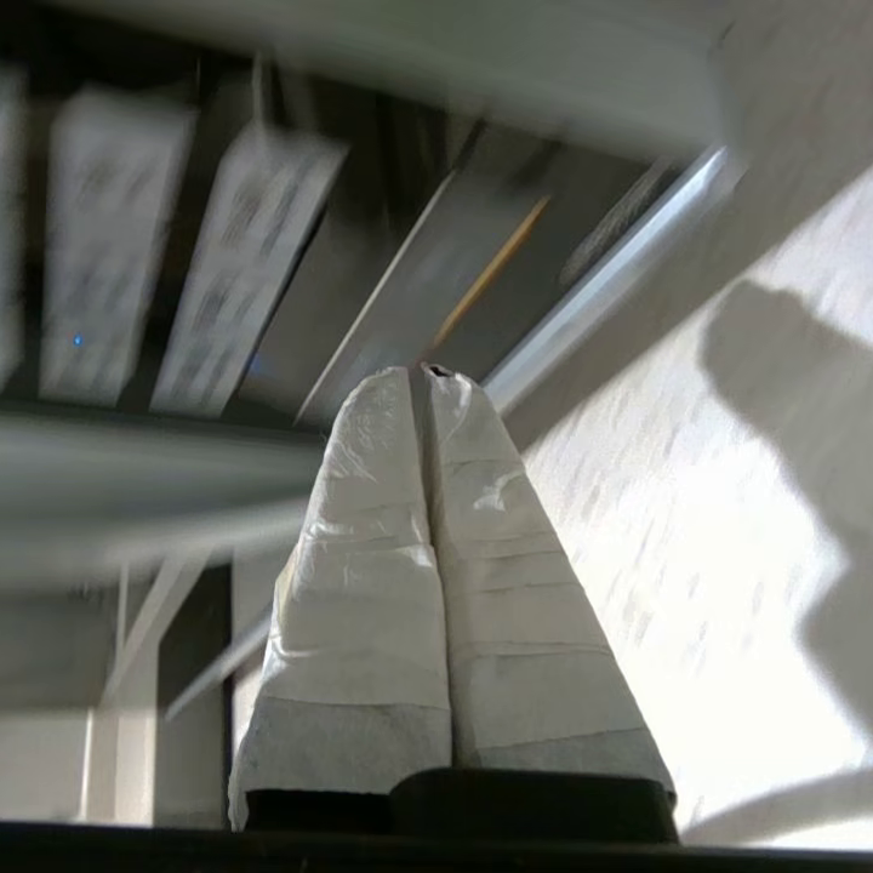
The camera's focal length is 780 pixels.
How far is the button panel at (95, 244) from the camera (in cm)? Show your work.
True span ~ 1.6 cm
Opposite edges: (47, 233), (160, 261)
Span in the image = sqrt((160 - 47)**2 + (261 - 233)**2) = 116 px
Distance = focal length * true span / span in the image = 780 * 1.6 / 116 = 10.8 cm
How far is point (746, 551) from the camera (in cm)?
13.5
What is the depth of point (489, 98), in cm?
9.7
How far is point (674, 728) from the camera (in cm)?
14.8
